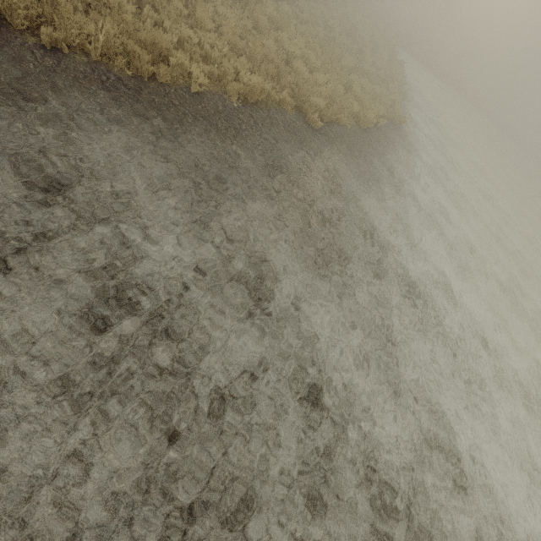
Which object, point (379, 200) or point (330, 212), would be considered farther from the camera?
point (379, 200)

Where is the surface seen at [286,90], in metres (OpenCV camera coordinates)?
(0.53, -5.79, 8.73)

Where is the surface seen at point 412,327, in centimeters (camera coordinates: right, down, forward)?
(362, 145, 687)

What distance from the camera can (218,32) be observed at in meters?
8.48

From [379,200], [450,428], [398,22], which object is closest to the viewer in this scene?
[450,428]

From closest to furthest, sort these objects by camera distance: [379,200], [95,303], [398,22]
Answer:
[95,303], [379,200], [398,22]

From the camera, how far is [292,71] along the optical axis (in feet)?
32.5

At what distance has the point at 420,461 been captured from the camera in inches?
198

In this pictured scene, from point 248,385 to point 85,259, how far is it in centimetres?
290

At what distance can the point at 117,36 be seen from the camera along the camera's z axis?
5.73m

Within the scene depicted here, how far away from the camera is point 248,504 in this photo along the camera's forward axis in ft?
11.0

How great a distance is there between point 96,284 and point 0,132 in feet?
8.75

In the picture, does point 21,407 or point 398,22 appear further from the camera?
point 398,22

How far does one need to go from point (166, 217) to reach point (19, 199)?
188 cm

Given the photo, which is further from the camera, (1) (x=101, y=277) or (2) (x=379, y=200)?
(2) (x=379, y=200)

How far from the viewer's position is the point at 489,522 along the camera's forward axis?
5195 millimetres

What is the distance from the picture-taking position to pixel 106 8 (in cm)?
587

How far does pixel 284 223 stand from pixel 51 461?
5174mm

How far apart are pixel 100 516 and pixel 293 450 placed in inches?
94.2

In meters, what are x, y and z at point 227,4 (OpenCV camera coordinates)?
(-1.57, -9.80, 9.97)

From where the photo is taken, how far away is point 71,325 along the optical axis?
10.7 ft

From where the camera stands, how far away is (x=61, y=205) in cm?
384
